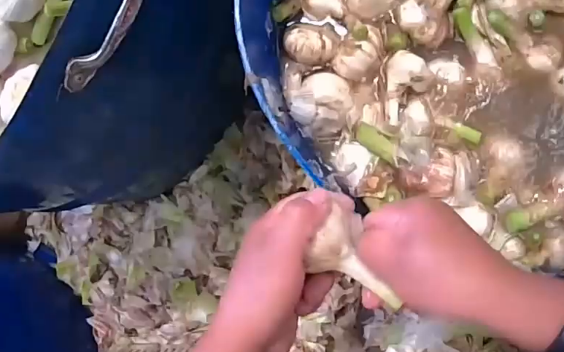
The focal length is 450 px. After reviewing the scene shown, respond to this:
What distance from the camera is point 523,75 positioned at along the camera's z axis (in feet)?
1.42

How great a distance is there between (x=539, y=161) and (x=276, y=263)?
34.5cm

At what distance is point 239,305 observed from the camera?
25.2 centimetres

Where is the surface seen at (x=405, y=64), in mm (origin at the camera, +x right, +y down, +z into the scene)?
(124, -115, 433)

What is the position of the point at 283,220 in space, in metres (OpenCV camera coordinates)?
(0.001, 0.025, 0.254)

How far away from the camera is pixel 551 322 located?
0.674 feet

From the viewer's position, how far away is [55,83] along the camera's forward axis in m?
0.30

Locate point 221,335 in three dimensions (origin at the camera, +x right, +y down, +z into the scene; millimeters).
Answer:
(-37, 93, 250)

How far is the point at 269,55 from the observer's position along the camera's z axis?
0.46m

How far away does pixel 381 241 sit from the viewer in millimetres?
264

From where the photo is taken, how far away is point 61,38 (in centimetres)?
28.5

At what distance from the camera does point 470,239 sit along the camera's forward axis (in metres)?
0.23

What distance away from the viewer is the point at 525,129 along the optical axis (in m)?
0.44
